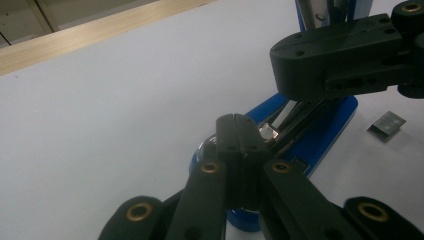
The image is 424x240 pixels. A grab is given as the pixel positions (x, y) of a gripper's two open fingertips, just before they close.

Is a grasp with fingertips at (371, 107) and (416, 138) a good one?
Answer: Yes

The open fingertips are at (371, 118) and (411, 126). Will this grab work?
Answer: No

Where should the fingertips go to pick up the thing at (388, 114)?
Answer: [[367, 114], [407, 138]]

